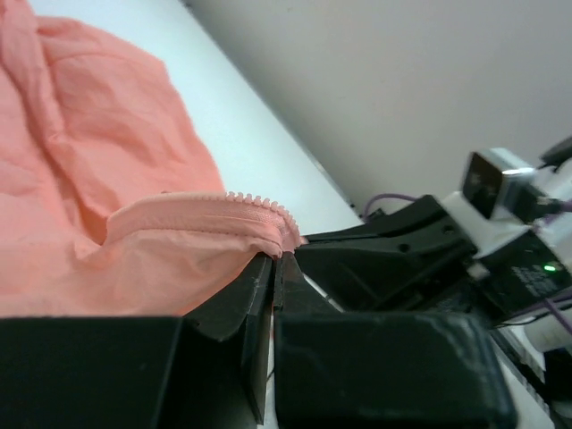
Operator: Checking: how far is the pink teeth located at (259, 204) from the spot at pixel (164, 256)?
[A] 0.073 m [B] 0.046 m
Robot: B
Operator: Camera-wise, the pink teeth located at (259, 204) or the spot at pixel (301, 260), which is closer?
[A] the pink teeth located at (259, 204) [B] the spot at pixel (301, 260)
Robot: A
Operator: How much further away from here is the spot at pixel (102, 196) than the spot at pixel (164, 256)?
[A] 0.411 m [B] 0.218 m
Robot: B
Operator: the spot at pixel (487, 266) or the spot at pixel (51, 163) nearer to camera
[A] the spot at pixel (51, 163) [B] the spot at pixel (487, 266)
Robot: B
Operator: How far is the spot at pixel (301, 260) to the spot at pixel (500, 100)?
[A] 0.267 m [B] 0.398 m [C] 0.594 m
Robot: C
